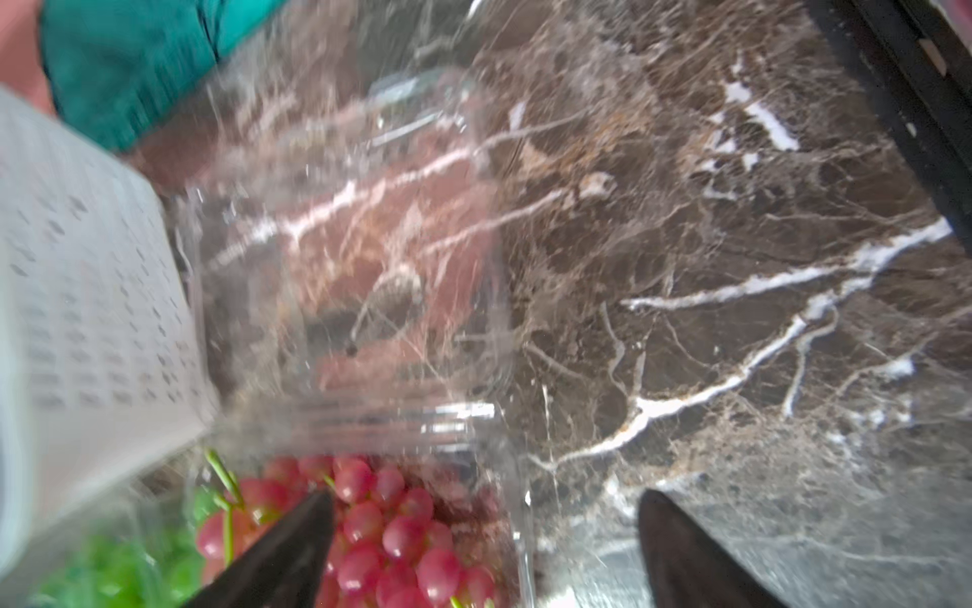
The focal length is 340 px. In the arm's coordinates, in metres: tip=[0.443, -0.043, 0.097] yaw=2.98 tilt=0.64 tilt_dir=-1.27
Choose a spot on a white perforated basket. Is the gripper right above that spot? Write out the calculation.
White perforated basket: pixel (106, 402)
Where the gripper would land: (534, 437)
Offset right in the picture ≈ -0.202 m
Offset up in the picture ≈ 0.016 m
Picture right, in the arm's axes = (cos(yaw), sin(yaw)) = (cos(2.98), sin(2.98)) = (-0.987, 0.161)
Picture up, in the arm's axes = (-sin(yaw), cos(yaw)) = (-0.161, -0.987)
Move = offset right * picture right + offset up * picture up = -0.202 * (-0.987, 0.161) + 0.016 * (-0.161, -0.987) = (0.197, -0.048) m
Goal = tip + move = (0.443, -0.043) + (0.197, -0.048) = (0.640, -0.091) m
Length of the move = sqrt(0.197^2 + (-0.048)^2) = 0.203 m
Lined up (within 0.02 m)? 0.203 >= 0.02, so no
